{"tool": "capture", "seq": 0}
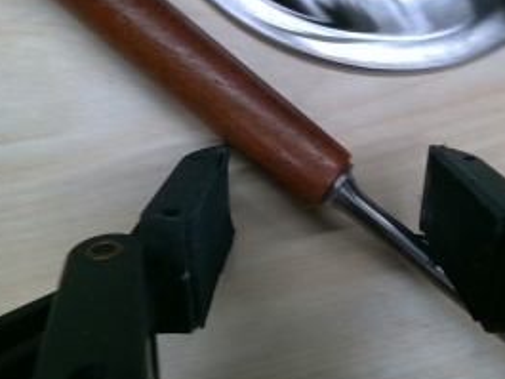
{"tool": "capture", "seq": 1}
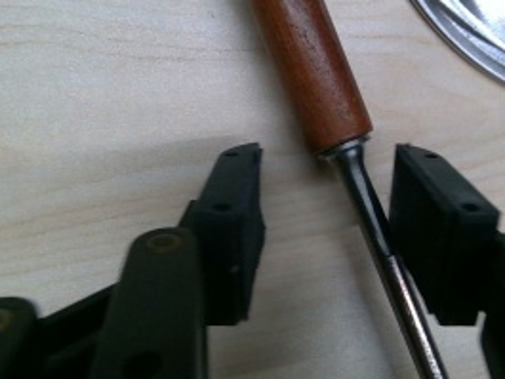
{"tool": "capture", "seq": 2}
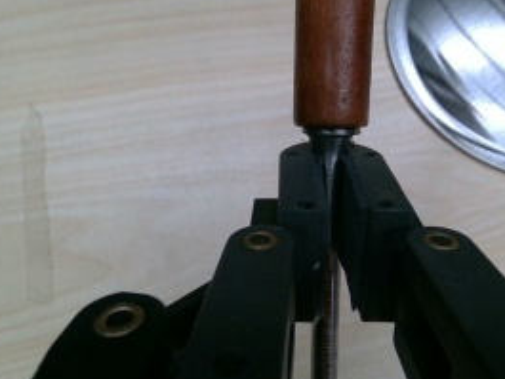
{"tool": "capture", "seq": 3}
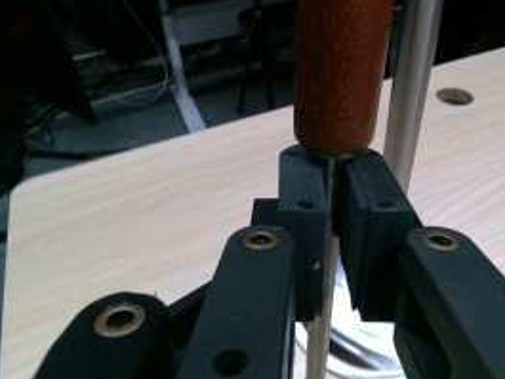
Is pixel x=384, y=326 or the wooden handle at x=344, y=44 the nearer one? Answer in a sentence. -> In the depth comparison of pixel x=384, y=326 and the wooden handle at x=344, y=44, the closer one is the wooden handle at x=344, y=44.
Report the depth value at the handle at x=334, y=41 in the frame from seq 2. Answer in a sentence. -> The distance between the lens and the handle at x=334, y=41 in the frame from seq 2 is 0.090 metres.
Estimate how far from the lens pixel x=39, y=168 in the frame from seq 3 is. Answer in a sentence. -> The depth of pixel x=39, y=168 in the frame from seq 3 is 1.671 metres.
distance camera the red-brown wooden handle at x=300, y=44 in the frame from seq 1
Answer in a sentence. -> Along the camera's viewing axis, the red-brown wooden handle at x=300, y=44 in the frame from seq 1 is 0.089 metres out.
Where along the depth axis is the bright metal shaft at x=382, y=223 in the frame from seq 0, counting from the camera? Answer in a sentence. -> Looking through the camera, the bright metal shaft at x=382, y=223 in the frame from seq 0 is about 0.092 metres away.
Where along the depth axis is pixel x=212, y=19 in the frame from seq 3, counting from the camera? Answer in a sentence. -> The z-distance from the camera to pixel x=212, y=19 in the frame from seq 3 is 1.768 metres.
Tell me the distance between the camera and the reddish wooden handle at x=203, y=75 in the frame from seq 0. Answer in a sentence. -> From the lens, the reddish wooden handle at x=203, y=75 in the frame from seq 0 is about 0.102 metres away.
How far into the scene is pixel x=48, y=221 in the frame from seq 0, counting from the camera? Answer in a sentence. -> Along the camera's viewing axis, pixel x=48, y=221 in the frame from seq 0 is 0.112 metres out.
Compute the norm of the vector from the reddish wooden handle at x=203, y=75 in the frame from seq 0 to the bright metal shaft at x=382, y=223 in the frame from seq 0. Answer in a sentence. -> The real-world distance between the reddish wooden handle at x=203, y=75 in the frame from seq 0 and the bright metal shaft at x=382, y=223 in the frame from seq 0 is approximately 0.055 metres.
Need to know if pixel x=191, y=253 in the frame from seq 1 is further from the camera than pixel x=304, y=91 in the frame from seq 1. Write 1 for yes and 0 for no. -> 0
